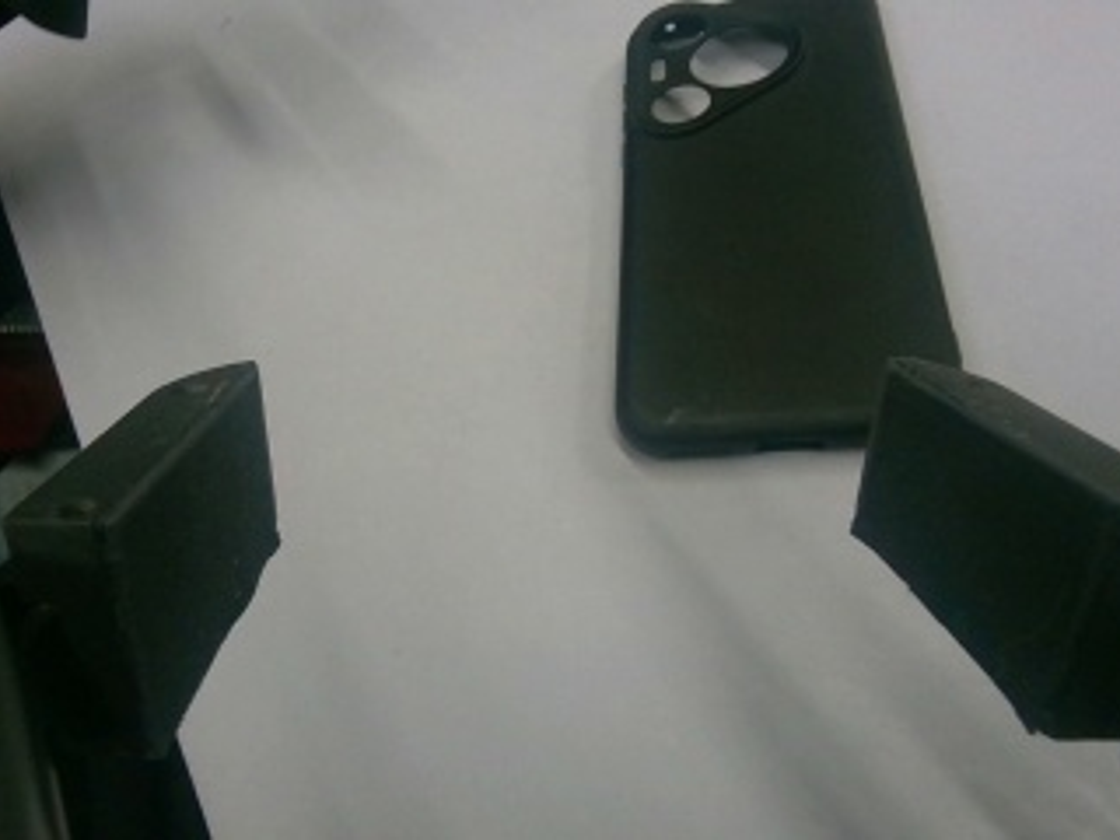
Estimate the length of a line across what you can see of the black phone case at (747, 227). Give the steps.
True size ≈ 7.5 cm
Edge pixels: (624, 227), (925, 227)
Size in pixels = 925 - 624 = 301 px
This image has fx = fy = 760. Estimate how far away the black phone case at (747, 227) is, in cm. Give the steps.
Depth = focal length * true size / size in pixels = 760 * 7.5 / 301 = 18.9 cm
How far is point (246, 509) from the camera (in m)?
0.090
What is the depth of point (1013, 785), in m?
0.133
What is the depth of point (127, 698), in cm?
6.9
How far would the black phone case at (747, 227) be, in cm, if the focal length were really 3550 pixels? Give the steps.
Depth = focal length * true size / size in pixels = 3550 * 7.5 / 301 = 88.5 cm
